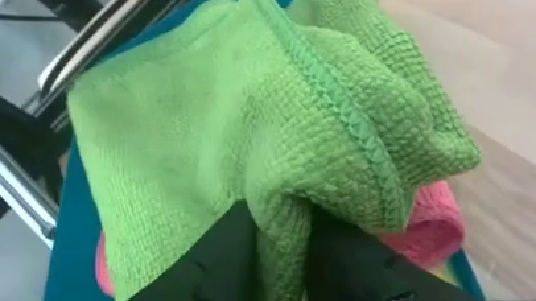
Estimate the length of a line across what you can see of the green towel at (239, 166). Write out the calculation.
Real size ~ 10.5 cm
Edges: (113, 277), (399, 29)
Size in pixels = sqrt((399 - 113)**2 + (277 - 29)**2) = 379 px
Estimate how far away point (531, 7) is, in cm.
21.4
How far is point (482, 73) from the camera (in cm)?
21.2
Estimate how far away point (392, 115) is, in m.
0.09
